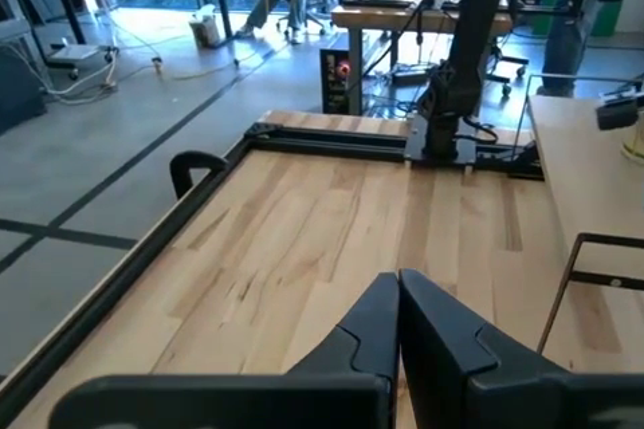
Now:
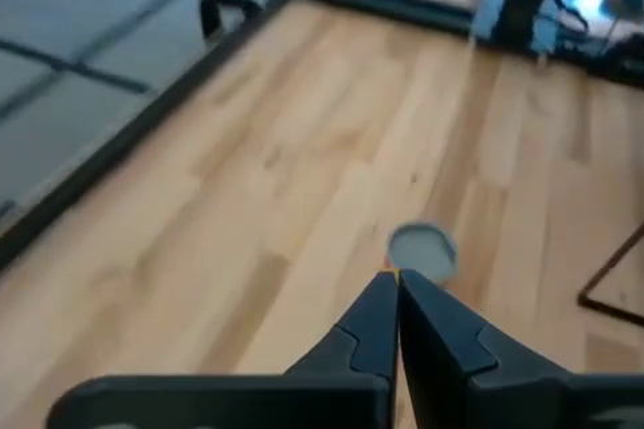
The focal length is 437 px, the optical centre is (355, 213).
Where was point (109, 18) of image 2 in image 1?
[87, 181]
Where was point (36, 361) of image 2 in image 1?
out of view
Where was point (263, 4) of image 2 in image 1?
[225, 158]
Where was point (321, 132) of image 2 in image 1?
[286, 260]
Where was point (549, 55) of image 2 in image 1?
[473, 165]
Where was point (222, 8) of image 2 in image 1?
[190, 166]
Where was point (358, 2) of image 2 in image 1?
[308, 145]
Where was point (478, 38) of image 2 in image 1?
[412, 159]
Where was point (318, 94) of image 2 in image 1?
[281, 227]
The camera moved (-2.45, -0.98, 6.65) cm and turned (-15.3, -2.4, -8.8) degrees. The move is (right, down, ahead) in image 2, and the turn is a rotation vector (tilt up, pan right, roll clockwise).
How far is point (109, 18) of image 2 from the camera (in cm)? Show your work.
Same point in image 1: (87, 181)
Lens distortion: small
Corrected for the turn = (87, 181) rotated by (15.3, 2.4, 8.8) degrees = (111, 19)
Parallax in x = 111 - 109 = 2 px, too small to triangulate
Depth by eye ≈ 220.9 cm
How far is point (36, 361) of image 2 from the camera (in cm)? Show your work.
Same point in image 1: out of view, so can't triangulate
Depth by eye ≈ 33.1 cm
